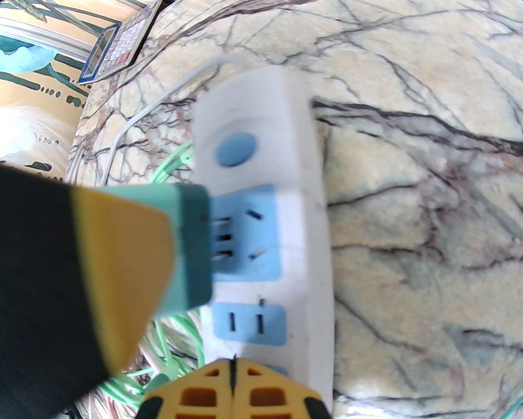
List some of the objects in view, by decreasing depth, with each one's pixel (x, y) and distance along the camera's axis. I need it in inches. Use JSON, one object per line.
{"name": "calculator", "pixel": [119, 45], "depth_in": 13.8}
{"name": "white power strip", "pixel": [257, 154], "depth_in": 4.0}

